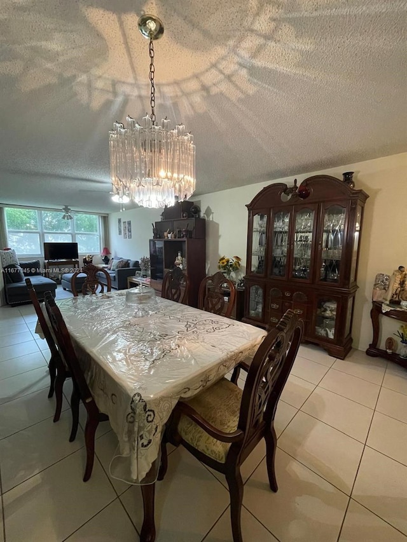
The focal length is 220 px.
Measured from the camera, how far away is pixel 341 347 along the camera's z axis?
100.0 inches

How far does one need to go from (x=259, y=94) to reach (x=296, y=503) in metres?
2.41

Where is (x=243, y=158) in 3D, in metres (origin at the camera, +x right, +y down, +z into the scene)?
(0.46, -1.28, 2.48)

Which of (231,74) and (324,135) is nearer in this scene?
(231,74)

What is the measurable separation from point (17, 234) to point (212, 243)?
19.2 feet

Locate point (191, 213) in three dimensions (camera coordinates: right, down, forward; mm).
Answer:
(-223, -1084, 4117)

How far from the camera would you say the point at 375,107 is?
1532 mm

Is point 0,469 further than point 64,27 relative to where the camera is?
Yes

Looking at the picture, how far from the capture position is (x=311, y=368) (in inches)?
93.3

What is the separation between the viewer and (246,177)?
316 cm

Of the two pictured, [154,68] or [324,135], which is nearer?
[154,68]

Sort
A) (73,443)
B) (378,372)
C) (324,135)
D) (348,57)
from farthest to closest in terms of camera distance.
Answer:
(378,372) > (324,135) > (73,443) > (348,57)

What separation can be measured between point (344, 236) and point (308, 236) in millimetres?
402

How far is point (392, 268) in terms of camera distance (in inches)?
97.4

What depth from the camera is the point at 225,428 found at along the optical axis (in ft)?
3.52

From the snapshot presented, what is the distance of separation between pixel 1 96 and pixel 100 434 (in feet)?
7.86

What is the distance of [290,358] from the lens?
1063mm

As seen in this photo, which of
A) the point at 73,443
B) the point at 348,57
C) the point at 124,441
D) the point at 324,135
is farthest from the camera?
the point at 324,135

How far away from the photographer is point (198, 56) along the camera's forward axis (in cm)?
115

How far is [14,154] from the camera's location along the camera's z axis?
7.95ft

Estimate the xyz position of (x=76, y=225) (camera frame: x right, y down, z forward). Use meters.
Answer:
(-4.13, -1.47, 7.08)

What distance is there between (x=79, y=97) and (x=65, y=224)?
6.51 metres

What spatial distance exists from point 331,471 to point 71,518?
1443mm
